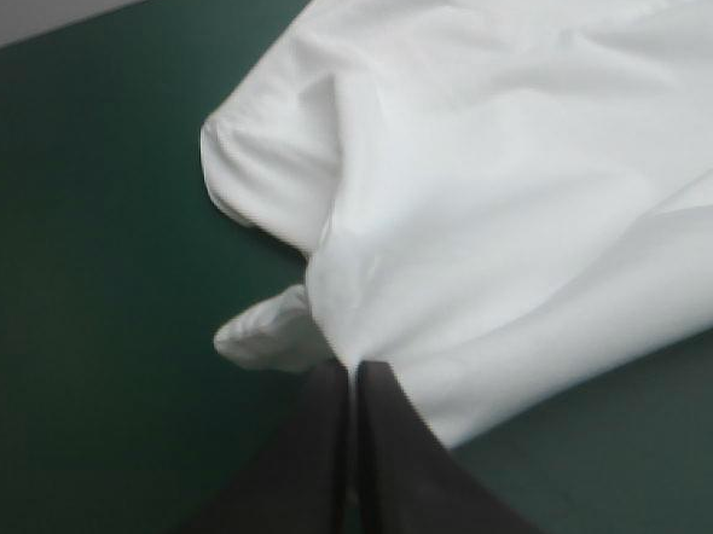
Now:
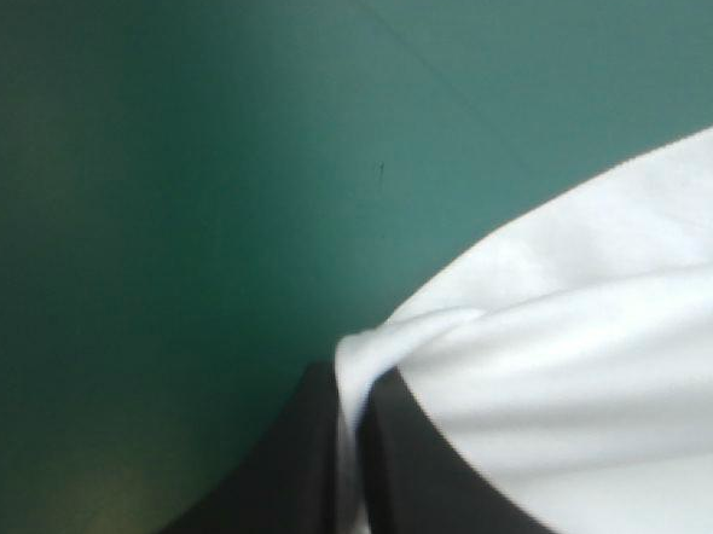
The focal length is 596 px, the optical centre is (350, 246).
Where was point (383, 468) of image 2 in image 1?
on the gripper
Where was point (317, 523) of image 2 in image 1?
on the gripper
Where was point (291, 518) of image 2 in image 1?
on the gripper
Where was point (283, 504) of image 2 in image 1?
on the gripper
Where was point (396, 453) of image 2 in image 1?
on the gripper
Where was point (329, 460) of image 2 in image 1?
on the gripper
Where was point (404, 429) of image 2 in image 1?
on the gripper
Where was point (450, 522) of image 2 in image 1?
on the gripper
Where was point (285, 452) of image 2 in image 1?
on the gripper
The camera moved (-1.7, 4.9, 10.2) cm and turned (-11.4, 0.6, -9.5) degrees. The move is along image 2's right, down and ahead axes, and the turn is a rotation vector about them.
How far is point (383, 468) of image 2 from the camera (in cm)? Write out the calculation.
Match in image 1: it moves with the camera, so can't triangulate
Depth by eye ≈ 8.2 cm
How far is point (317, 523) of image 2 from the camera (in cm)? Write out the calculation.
Match in image 1: it moves with the camera, so can't triangulate
Depth by eye ≈ 6.8 cm
